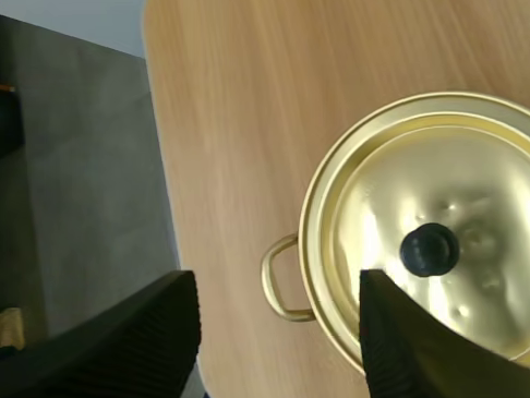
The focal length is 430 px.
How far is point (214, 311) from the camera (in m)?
0.405
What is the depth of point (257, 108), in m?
0.391
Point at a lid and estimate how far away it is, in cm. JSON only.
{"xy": [460, 194], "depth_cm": 24.4}
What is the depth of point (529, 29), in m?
0.283
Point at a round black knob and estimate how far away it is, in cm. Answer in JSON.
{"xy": [429, 252], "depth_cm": 20.6}
